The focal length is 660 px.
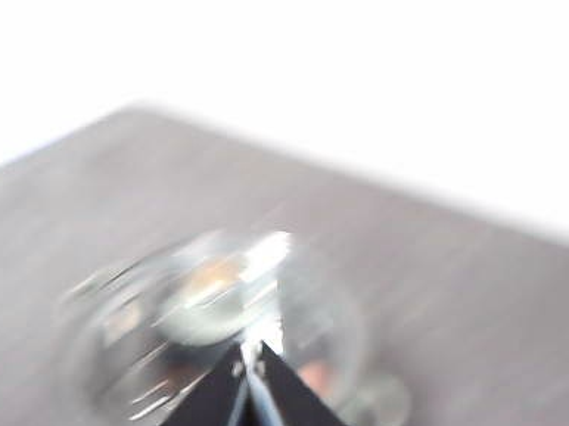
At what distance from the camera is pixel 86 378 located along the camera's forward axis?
49.3 cm

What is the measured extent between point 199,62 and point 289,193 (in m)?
0.329

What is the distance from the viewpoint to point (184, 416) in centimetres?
9.5

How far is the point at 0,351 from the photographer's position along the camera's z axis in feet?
2.226

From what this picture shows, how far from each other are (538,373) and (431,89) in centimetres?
39.5

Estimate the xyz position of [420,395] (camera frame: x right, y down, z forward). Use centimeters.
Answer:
(12.9, 17.3, 63.3)

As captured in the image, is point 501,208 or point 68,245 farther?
point 501,208

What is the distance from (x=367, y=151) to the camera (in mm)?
989

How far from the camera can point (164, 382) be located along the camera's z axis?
1.978ft

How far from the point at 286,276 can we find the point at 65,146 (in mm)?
596

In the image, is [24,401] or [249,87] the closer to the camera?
[24,401]

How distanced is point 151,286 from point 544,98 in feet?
1.697

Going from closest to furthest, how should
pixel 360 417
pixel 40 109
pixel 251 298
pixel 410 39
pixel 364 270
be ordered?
pixel 360 417
pixel 251 298
pixel 364 270
pixel 410 39
pixel 40 109

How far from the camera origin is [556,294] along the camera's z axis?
0.743 meters

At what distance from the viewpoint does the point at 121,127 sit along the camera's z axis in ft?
3.522

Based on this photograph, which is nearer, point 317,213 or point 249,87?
point 317,213

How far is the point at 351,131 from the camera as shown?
992 mm

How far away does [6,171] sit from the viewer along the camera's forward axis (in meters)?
0.965

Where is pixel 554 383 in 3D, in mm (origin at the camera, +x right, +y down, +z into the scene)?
(256, 163, 643)

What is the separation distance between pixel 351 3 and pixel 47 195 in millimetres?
487

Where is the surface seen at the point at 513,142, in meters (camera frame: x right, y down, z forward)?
(0.286, -0.088, 0.853)

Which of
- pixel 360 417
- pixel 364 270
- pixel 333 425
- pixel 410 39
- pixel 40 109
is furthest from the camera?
pixel 40 109

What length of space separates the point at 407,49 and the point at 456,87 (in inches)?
3.14
